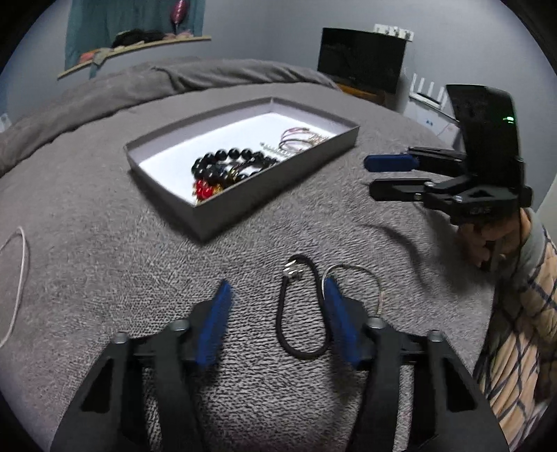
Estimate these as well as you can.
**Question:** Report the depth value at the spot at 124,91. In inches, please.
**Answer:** 17.5

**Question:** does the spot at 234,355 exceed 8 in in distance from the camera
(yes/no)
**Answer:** No.

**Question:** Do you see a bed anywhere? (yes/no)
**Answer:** Yes.

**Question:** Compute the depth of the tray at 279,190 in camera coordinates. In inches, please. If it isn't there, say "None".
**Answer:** 8.0

